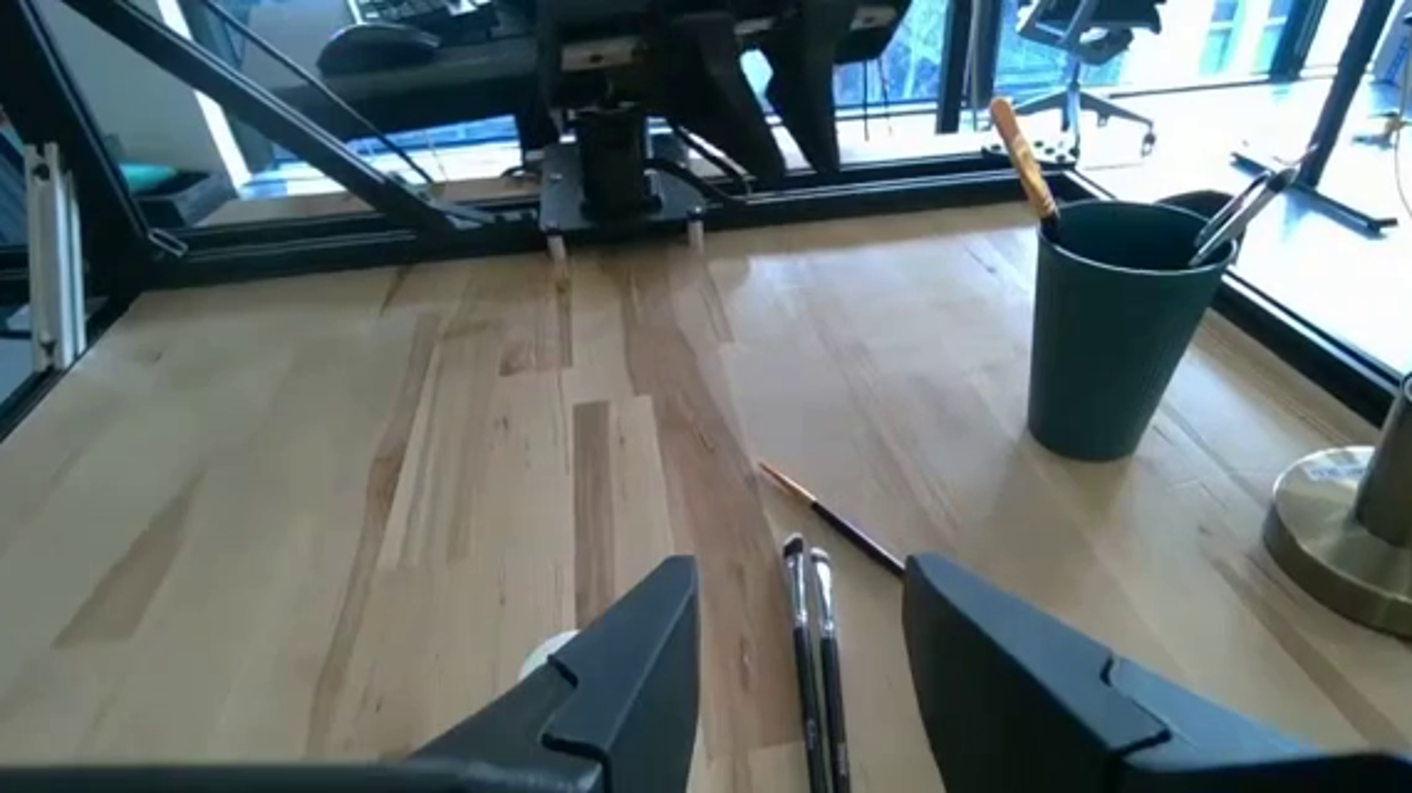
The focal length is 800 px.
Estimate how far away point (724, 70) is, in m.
0.34
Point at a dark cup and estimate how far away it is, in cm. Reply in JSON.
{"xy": [1123, 298], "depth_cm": 33.3}
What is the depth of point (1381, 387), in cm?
40.5
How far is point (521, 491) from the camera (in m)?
0.39
